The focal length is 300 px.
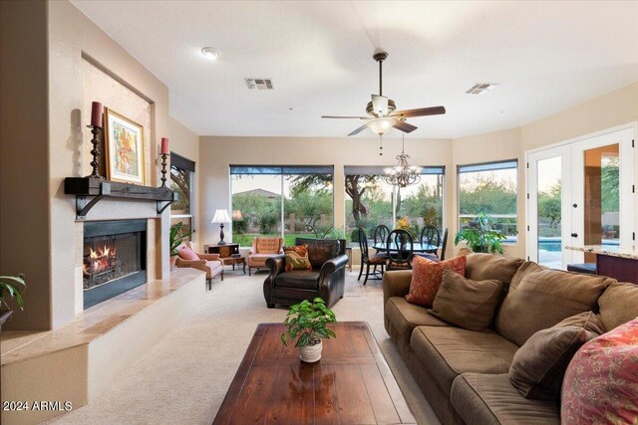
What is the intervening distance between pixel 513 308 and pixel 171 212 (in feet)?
17.5

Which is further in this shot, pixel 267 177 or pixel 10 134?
pixel 267 177

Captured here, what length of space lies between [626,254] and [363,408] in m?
2.92

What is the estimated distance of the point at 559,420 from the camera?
1.24 m

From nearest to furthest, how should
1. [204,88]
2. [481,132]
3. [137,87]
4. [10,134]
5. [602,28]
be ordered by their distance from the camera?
[10,134] < [602,28] < [137,87] < [204,88] < [481,132]

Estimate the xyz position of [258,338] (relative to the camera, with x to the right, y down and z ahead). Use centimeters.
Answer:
(-44, 92, 219)

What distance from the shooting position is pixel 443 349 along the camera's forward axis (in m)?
1.89

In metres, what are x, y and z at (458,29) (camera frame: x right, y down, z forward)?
(1.27, -1.67, 2.75)

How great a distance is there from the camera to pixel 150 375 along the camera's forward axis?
2.42 m

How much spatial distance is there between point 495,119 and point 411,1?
3950 mm

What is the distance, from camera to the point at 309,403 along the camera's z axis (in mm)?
1440

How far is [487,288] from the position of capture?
7.42ft

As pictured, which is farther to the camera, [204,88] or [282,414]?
[204,88]

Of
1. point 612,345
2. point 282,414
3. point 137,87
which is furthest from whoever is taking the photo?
point 137,87

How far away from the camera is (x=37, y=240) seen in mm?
2232

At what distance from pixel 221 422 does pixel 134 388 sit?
1427mm

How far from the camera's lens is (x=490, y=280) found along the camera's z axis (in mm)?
2373

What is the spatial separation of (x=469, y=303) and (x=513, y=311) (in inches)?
11.6

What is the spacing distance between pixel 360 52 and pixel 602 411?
319 centimetres

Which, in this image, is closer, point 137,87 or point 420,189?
point 137,87

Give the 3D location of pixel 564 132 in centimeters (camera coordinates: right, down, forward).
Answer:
(404, -131, 496)

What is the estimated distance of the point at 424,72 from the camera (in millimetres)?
3584

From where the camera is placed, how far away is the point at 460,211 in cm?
685
